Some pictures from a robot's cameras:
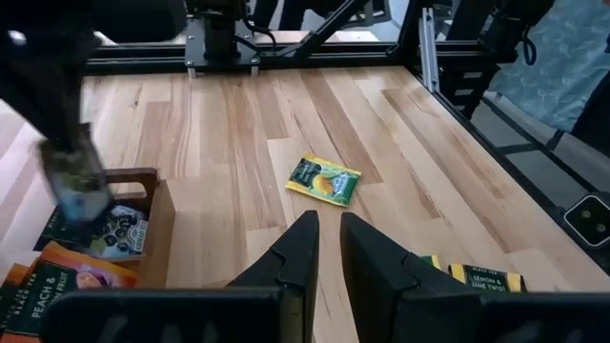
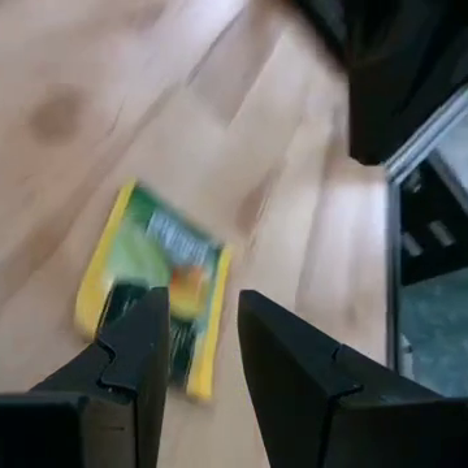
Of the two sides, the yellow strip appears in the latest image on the left.
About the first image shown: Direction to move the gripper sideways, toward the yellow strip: right.
